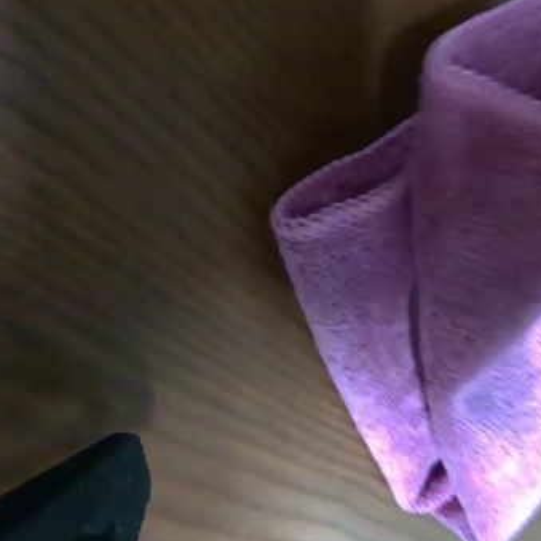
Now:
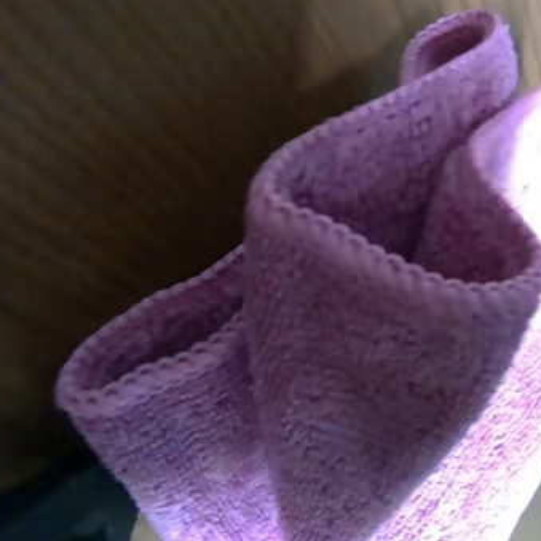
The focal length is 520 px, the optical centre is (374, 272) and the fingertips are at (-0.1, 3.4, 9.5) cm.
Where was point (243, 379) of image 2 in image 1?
[404, 222]
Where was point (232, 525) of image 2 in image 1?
[380, 358]
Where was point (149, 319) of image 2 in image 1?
[327, 182]
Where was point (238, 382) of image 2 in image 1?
[400, 225]
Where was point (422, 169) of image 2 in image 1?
out of view
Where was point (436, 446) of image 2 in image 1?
out of view
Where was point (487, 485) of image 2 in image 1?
out of view
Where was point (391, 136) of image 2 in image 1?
[524, 32]
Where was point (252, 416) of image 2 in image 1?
[406, 258]
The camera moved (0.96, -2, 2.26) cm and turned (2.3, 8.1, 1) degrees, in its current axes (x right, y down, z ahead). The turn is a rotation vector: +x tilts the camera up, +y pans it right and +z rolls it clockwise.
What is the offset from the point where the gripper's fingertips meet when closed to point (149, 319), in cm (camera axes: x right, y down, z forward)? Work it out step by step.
Match in image 1: (327, 182)
Lens distortion: small
With the camera's turn undone = (327, 182) rotated by (-2.3, -8.1, -1) degrees = (251, 203)
Parallax in y = 203 − 319 = -116 px
Pixels from centre = 203 − 272 = -69 px
Depth = (focal length × move down − pixels from centre × move ahead) ÷ parallax = (520 × (-2) − (-69) × 2.26) ÷ (-116) = (-1040 − (-155.94)) ÷ (-116) = -884.06 ÷ (-116) = 7.6 cm
Right of the camera = (x − centre x) × depth ÷ focal length = (149 − 374) × 7.6 ÷ 520 = -3.3 cm
Down from the camera = (y − centre y) × depth ÷ focal length = (319 − 272) × 7.6 ÷ 520 = 0.7 cm
From the fingertips = (right, down, depth) − fingertips = (-3.3, 0.7, 7.6) − (-0.1, 3.4, 9.5) = (-3.2, -2.7, -1.9) cm
Would closing now pinch that exact spot? no
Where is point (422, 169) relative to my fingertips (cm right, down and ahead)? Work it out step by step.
Match in image 1: out of view, so can't triangulate
Depth by eye ≈ 9.2 cm
Right of the camera = (x − centre x) × depth ÷ focal length = (422 − 374) × 9.2 ÷ 520 = 0.8 cm
Down from the camera = (y − centre y) × depth ÷ focal length = (169 − 272) × 9.2 ÷ 520 = -1.8 cm
From the fingertips = (right, down, depth) − fingertips = (0.8, -1.8, 9.2) − (-0.1, 3.4, 9.5) = (0.9, -5.2, -0.3) cm
Would closing now pinch that exact spot? no
